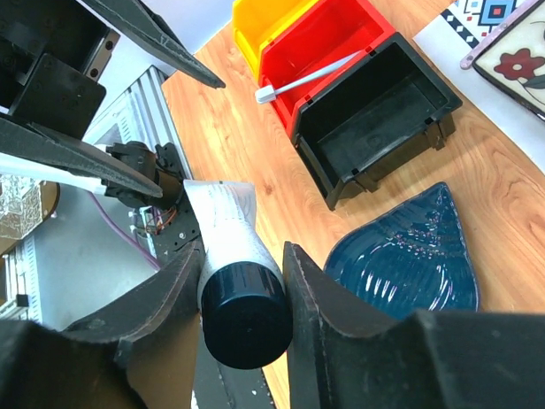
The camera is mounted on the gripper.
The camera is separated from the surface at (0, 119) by 0.173 m.
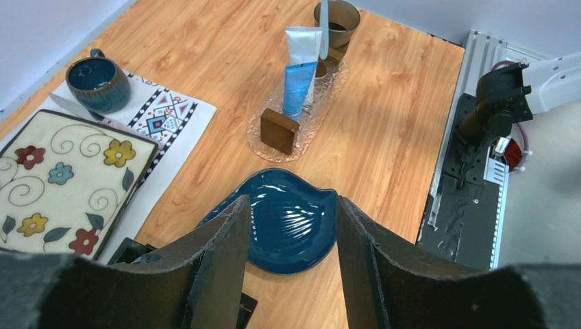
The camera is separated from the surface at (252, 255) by 0.410 m.
